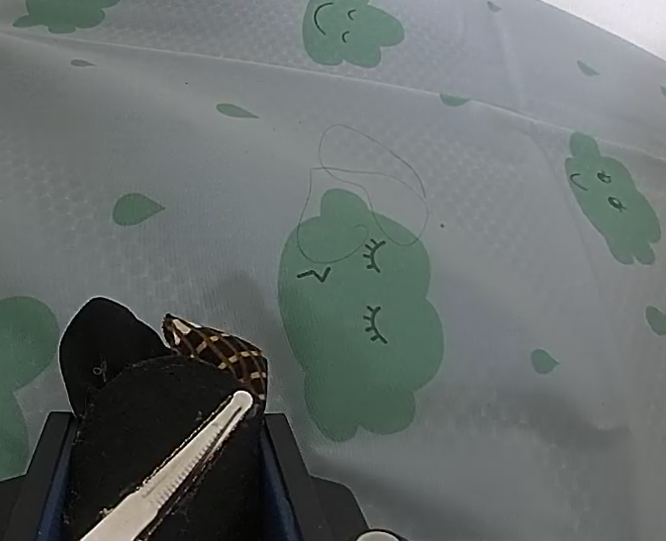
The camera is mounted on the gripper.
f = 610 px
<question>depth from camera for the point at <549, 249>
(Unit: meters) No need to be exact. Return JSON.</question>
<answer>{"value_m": 0.19}</answer>
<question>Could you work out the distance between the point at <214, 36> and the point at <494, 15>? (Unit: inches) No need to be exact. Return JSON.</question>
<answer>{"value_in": 6}</answer>
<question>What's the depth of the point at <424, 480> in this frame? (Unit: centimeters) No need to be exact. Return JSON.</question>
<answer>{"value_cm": 13}</answer>
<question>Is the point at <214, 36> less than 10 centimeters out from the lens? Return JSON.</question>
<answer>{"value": false}</answer>
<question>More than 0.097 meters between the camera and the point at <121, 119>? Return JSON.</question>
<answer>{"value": true}</answer>
